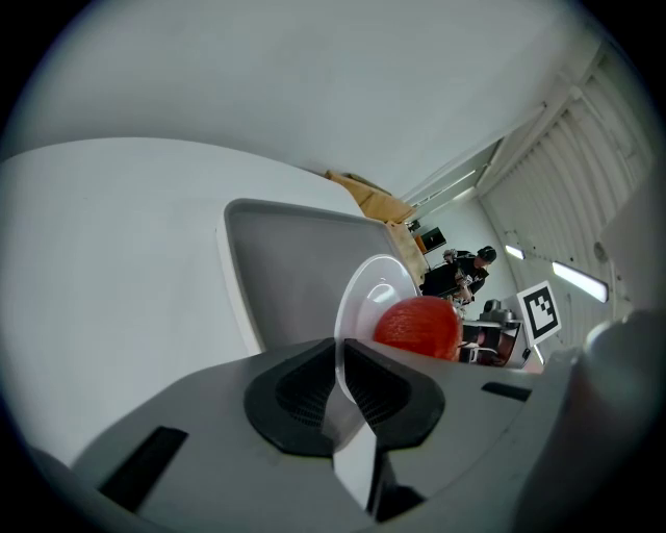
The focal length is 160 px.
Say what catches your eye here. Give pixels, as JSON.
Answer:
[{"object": "apple", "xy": [417, 325]}, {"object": "plate", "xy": [366, 300]}]

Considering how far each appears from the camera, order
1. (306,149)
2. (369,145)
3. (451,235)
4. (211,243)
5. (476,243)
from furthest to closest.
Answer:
(451,235) → (476,243) → (369,145) → (306,149) → (211,243)

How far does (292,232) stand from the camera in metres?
0.19

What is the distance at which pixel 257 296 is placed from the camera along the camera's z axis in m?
0.13

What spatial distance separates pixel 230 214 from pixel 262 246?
0.149ft

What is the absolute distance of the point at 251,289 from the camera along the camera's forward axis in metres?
0.13

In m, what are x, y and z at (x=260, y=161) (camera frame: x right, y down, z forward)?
(-0.134, -0.186, 0.233)

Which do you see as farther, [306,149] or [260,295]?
[306,149]

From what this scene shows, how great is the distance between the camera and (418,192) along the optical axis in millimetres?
1230

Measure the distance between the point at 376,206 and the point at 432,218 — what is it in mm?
4339

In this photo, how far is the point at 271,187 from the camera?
22.5 centimetres

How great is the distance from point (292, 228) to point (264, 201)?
50mm

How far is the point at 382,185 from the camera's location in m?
0.92

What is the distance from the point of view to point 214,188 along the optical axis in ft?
0.52

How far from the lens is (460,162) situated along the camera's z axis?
37.32 inches

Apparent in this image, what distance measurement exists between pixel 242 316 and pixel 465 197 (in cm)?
539.9

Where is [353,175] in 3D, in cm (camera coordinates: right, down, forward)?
(7.7, -41.8, 66.1)

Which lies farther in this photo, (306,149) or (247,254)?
(306,149)
